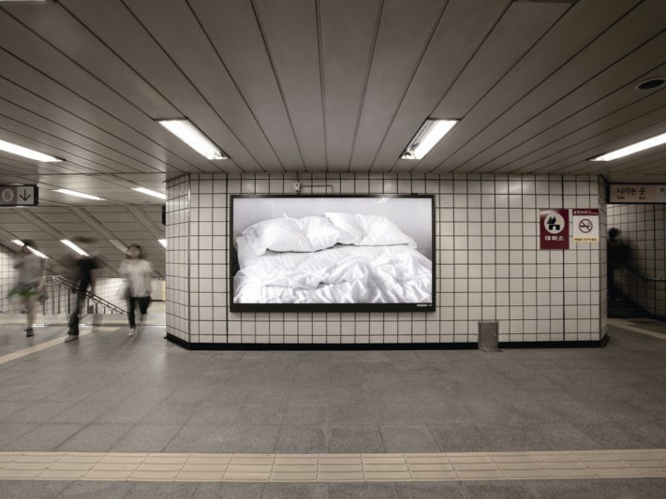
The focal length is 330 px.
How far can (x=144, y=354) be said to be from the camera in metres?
4.71

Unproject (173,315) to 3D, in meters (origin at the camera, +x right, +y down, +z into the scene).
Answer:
(-2.60, 1.07, 5.33)

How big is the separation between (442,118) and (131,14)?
2.43 meters

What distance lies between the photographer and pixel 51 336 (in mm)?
5603

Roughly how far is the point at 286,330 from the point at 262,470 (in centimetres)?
278

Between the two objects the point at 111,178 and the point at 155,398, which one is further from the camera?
the point at 111,178

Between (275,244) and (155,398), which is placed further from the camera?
(275,244)

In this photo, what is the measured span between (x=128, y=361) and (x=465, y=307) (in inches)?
191

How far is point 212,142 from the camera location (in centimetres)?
368

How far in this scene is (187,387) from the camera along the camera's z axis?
358cm

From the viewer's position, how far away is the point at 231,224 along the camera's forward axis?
4971mm

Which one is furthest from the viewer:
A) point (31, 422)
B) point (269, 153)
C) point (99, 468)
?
point (269, 153)

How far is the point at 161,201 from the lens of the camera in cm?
795

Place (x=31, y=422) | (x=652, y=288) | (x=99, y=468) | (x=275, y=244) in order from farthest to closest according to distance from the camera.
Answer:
(x=652, y=288)
(x=275, y=244)
(x=31, y=422)
(x=99, y=468)

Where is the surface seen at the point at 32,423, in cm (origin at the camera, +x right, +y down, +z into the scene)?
(-258, 149, 280)

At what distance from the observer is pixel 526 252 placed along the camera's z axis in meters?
5.12

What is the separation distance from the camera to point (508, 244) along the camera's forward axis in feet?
16.8

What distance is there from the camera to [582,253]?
202 inches

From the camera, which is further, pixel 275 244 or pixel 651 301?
pixel 651 301

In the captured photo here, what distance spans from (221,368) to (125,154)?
2.94 metres

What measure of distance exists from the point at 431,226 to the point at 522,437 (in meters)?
3.07

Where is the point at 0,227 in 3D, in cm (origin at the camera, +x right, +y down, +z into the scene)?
(-962, -62, 945)

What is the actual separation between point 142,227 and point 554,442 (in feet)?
33.9
